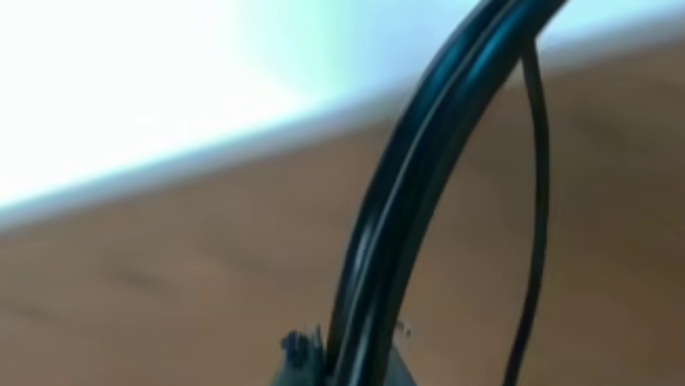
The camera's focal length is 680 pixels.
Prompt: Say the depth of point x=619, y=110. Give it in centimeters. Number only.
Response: 58.8

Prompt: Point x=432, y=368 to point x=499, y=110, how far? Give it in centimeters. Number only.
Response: 23.7

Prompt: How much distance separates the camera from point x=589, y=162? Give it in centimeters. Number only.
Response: 57.3

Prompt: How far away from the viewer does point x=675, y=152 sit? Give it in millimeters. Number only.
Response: 559

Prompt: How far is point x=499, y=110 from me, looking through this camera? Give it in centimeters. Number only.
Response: 61.6

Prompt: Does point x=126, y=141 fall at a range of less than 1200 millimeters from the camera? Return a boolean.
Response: True

